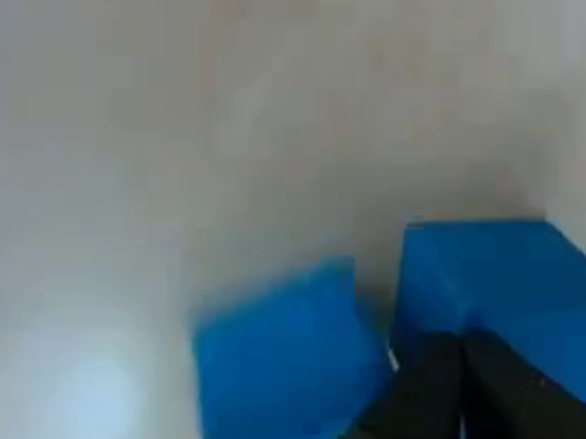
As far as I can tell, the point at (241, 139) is 11.4 cm from the camera.
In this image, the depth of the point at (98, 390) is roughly 13.0 cm.
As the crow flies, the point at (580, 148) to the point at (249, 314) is 6.7 cm.
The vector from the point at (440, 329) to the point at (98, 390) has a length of 6.3 cm.
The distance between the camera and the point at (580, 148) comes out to 12.3 cm.
